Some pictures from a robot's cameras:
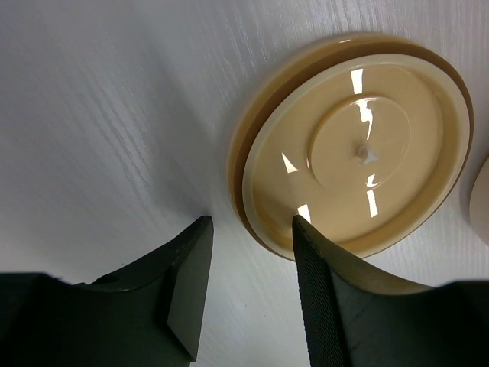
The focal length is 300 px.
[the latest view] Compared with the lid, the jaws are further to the left in the image.
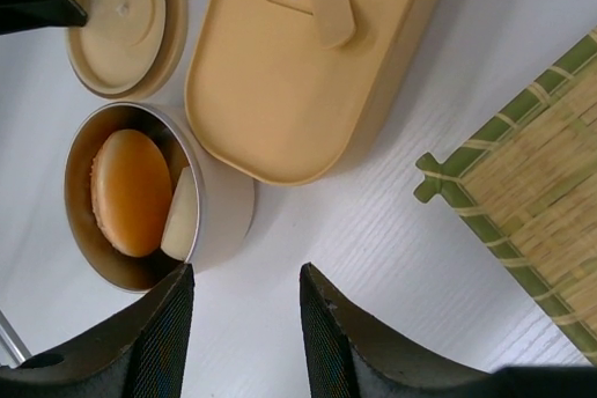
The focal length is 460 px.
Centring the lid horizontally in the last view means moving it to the right.
